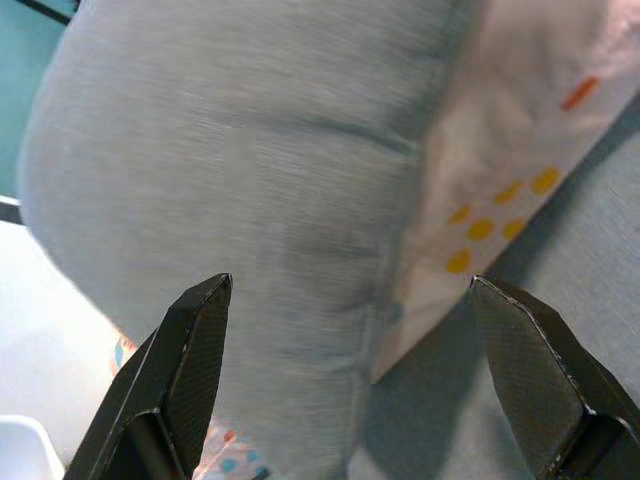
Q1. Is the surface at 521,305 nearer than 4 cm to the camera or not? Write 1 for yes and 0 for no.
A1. 0

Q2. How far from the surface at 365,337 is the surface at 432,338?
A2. 87 mm

